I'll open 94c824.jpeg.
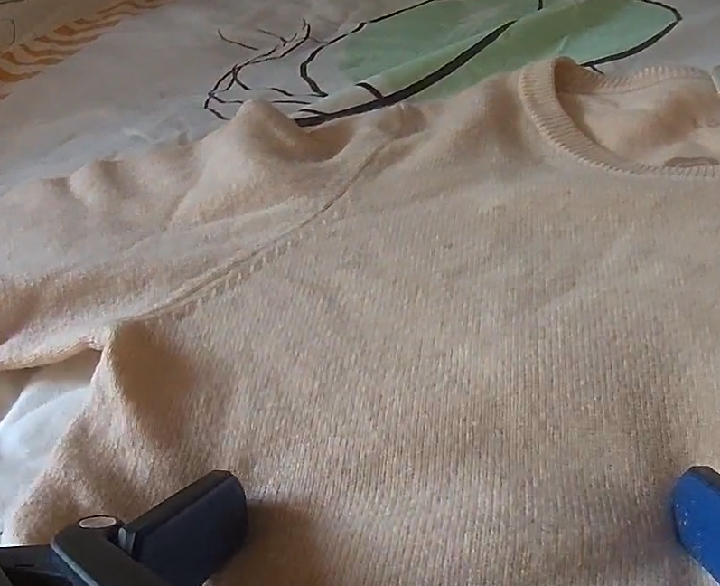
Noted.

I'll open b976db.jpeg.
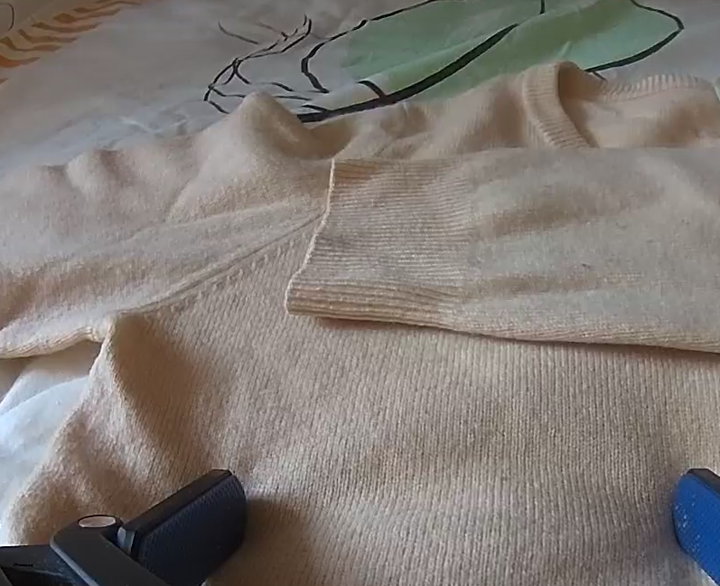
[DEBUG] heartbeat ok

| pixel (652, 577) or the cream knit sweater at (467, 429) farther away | the cream knit sweater at (467, 429) |
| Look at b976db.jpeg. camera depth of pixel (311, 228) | 206 millimeters |
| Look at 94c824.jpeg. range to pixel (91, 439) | 148 millimeters |
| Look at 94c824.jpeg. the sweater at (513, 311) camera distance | 164 millimeters |
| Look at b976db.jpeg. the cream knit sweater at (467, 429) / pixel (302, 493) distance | 37 millimeters |
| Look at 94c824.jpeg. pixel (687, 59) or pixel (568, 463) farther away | pixel (687, 59) |
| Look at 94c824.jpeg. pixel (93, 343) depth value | 188 millimeters |
